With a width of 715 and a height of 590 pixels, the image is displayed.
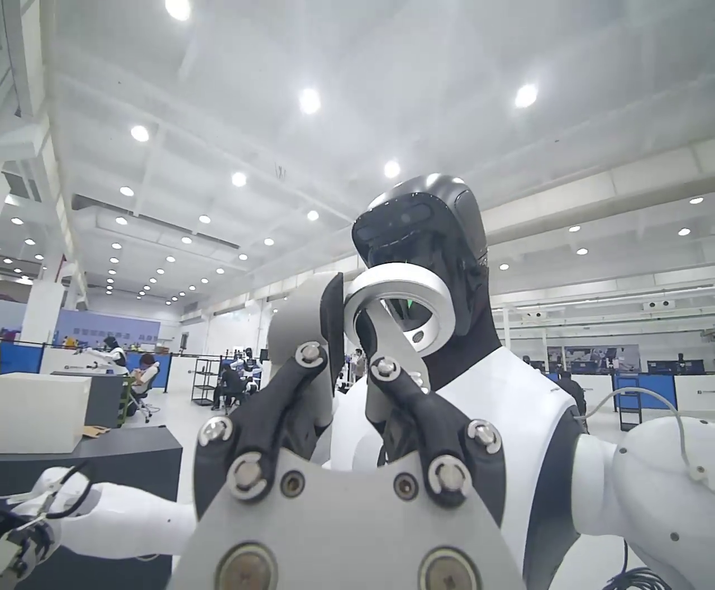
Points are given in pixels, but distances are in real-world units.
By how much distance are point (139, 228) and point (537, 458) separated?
25.910 ft

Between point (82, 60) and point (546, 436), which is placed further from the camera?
point (82, 60)

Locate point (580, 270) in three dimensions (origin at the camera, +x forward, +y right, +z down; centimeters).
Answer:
(551.9, 501.5, -60.4)

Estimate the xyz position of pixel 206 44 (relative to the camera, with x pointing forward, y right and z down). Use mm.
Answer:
(2763, -1571, -2831)

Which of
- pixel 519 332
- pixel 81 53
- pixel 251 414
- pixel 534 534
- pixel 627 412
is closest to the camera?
pixel 251 414

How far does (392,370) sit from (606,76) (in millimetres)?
4629

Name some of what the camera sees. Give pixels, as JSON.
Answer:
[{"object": "ring", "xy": [441, 305]}]

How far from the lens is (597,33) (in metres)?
2.28

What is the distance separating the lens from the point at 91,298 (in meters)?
6.34

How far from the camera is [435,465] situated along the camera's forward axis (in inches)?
2.42

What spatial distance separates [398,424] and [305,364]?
35mm

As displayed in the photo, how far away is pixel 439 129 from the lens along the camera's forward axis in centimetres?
355.4

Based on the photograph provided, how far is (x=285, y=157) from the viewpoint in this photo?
4.12 metres

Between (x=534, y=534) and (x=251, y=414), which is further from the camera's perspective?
(x=534, y=534)

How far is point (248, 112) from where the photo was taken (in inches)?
137.82

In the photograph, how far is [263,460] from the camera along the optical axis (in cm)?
6.2

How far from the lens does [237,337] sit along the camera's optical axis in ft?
23.10

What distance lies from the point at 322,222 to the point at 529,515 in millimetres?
5857
